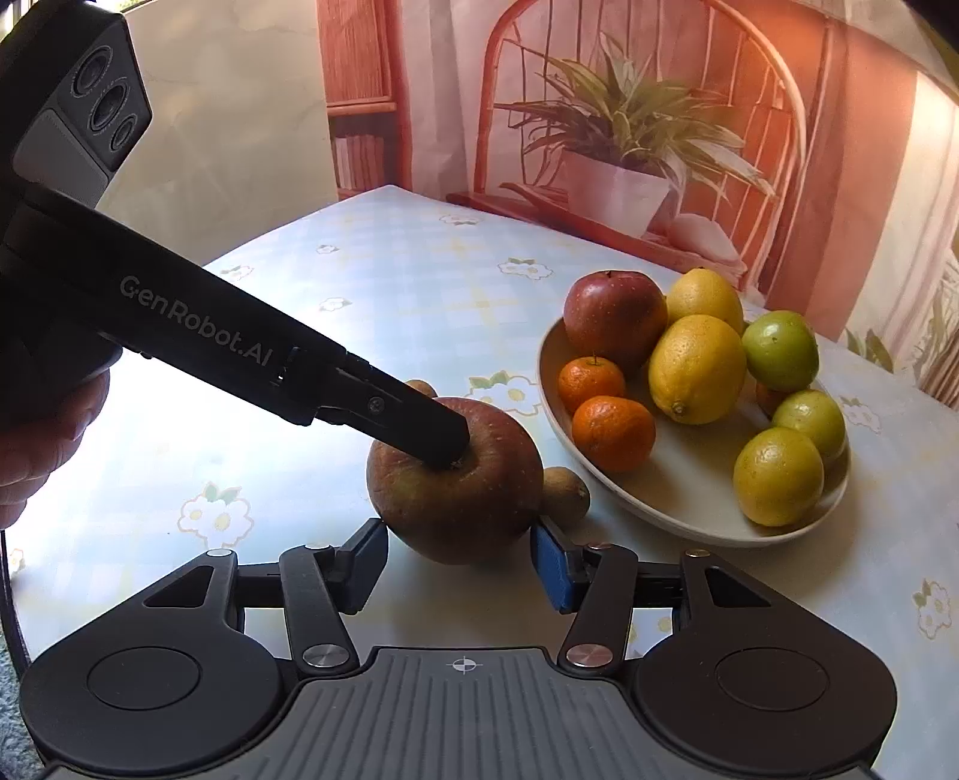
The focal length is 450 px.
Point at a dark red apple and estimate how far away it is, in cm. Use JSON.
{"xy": [464, 513], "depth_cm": 12.6}
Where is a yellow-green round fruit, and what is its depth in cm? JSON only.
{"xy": [777, 475], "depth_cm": 15.9}
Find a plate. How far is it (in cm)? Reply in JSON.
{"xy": [684, 491], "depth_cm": 19.9}
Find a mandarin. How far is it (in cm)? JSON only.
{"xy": [614, 431], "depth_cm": 18.8}
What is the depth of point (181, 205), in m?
0.785
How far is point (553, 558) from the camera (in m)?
0.108
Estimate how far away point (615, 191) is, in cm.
46.2
